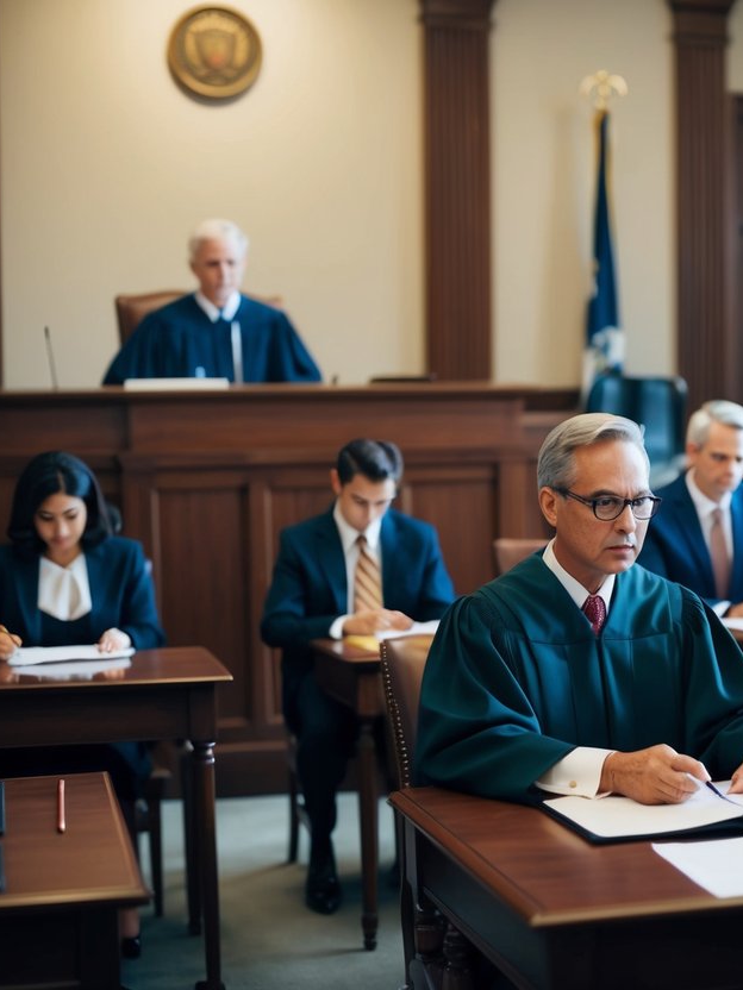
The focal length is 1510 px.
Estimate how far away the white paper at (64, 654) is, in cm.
403.9
